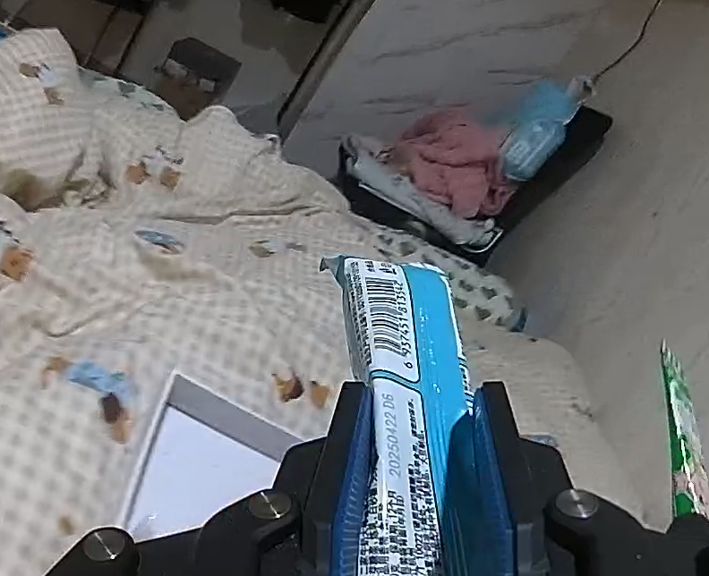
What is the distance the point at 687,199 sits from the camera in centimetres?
98.2

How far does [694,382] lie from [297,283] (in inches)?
26.99

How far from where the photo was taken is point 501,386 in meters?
0.114

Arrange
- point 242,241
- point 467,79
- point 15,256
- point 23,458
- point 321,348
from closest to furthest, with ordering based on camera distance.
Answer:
point 23,458 → point 15,256 → point 321,348 → point 242,241 → point 467,79

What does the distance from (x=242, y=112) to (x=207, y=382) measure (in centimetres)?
207.3

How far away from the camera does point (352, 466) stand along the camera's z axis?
9.4 centimetres

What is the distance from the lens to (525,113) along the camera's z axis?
134.5 cm

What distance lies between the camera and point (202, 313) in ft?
1.384

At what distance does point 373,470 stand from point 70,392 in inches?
10.46

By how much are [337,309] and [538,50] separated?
156.7cm

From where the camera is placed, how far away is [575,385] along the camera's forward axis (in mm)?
880

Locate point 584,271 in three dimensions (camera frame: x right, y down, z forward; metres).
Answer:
(0.528, -0.035, 1.193)

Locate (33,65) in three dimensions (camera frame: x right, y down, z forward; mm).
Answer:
(-387, -252, 531)

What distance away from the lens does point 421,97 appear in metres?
1.808

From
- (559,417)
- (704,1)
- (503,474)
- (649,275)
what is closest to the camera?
(503,474)

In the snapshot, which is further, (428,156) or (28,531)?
(428,156)

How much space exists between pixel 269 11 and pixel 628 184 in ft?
5.340

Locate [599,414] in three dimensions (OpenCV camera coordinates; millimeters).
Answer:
(463, 249, 962)

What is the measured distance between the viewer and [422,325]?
0.440ft

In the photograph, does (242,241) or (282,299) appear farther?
(242,241)

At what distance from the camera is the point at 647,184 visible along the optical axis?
1.116 m

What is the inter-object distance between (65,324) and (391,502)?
13.96 inches

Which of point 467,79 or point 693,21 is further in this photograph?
point 467,79
